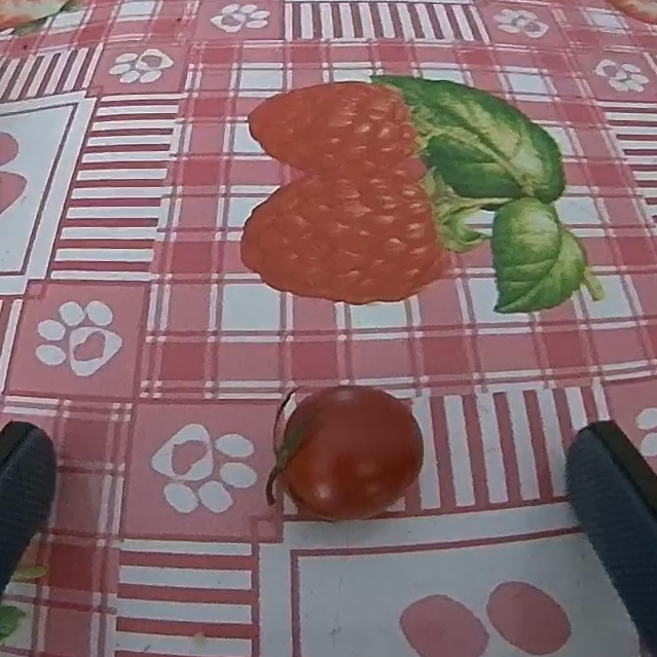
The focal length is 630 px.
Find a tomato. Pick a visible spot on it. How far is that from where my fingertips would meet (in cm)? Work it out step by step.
Where the fingertips would meet: pixel (308, 417), depth ≈ 13.1 cm
Tomato: pixel (351, 449), depth ≈ 9.8 cm
Ahead = object depth - fingertip depth = 9.8 - 13.1 = -3.3 cm
Right of the fingertips ≈ 0.7 cm
Down from the fingertips ≈ -0.3 cm
Total distance = √(ahead² + right² + down²) = √((-3.3)² + 0.7² + (-0.3)²) = 3.4 cm
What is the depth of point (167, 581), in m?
0.099
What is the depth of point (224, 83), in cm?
18.0
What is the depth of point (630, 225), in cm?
14.9
